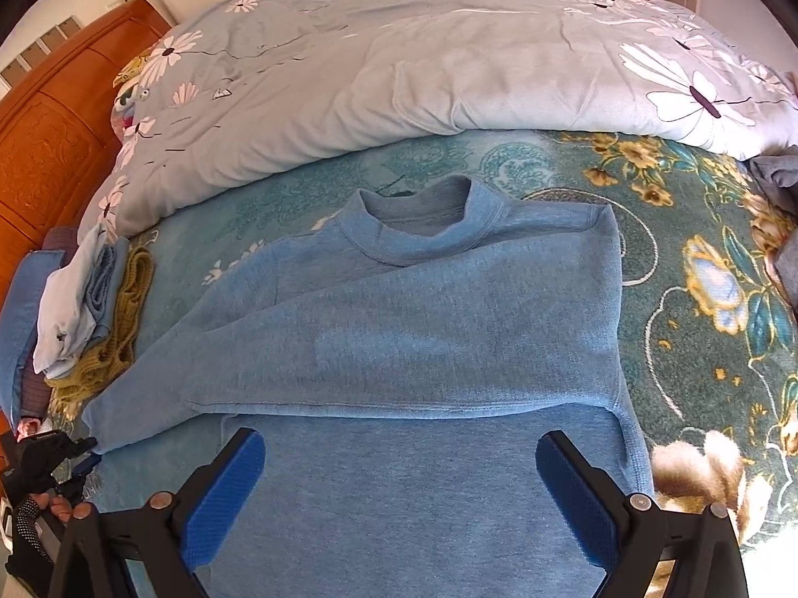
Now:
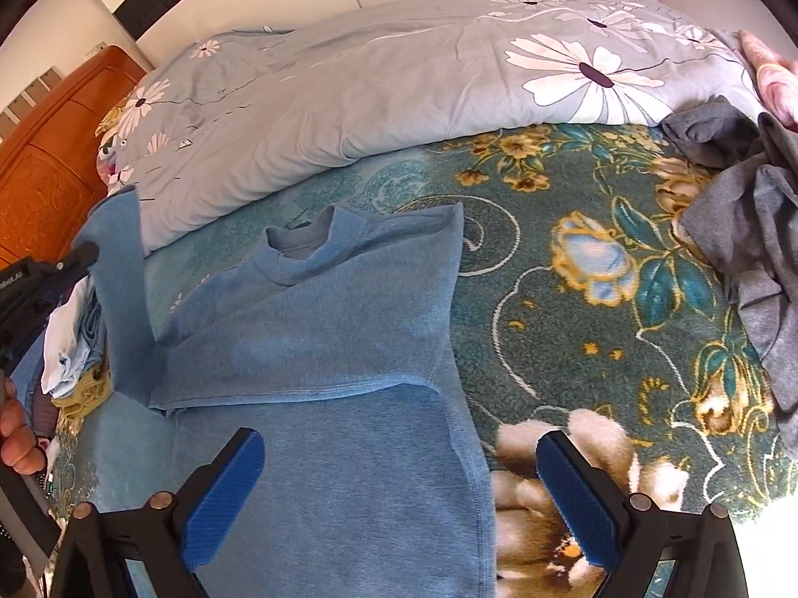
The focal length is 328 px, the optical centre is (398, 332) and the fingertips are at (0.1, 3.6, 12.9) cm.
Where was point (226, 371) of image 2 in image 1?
[304, 369]
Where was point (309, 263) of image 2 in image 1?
[434, 242]
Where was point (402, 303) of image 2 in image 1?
[576, 310]
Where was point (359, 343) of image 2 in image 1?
[518, 351]
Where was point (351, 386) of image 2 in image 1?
[513, 404]
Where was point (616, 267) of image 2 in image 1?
[732, 297]
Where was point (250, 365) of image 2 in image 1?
[345, 364]
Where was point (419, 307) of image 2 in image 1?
[596, 317]
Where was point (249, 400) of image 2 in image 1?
[349, 413]
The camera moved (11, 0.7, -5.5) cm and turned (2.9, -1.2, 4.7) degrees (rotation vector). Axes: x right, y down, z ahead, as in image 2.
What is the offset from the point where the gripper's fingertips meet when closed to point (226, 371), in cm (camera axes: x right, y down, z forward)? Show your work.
Same point in image 1: (304, 369)
Lens distortion: too large to triangulate
Depth by eye: about 28.4 cm
Right of the camera: about -16.6 cm
Down from the camera: about 3.8 cm
From the fingertips = (right, down, depth) - fingertips = (-16.6, 3.8, 28.4) - (0.1, 3.6, 12.9) = (-16.7, 0.2, 15.5) cm
Would closing now pinch that exact spot? no
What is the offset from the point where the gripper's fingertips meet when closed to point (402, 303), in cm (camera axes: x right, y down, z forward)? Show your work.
Same point in image 1: (576, 310)
Lens distortion: too large to triangulate
Depth by eye: about 24.5 cm
Right of the camera = (x - centre x) * depth / focal length = (402 - 398) * 24.5 / 328 = 0.3 cm
Down from the camera = (y - centre y) * depth / focal length = (303 - 332) * 24.5 / 328 = -2.2 cm
From the fingertips = (right, down, depth) - fingertips = (0.3, -2.2, 24.5) - (0.1, 3.6, 12.9) = (0.2, -5.8, 11.6) cm
Would closing now pinch that exact spot? no
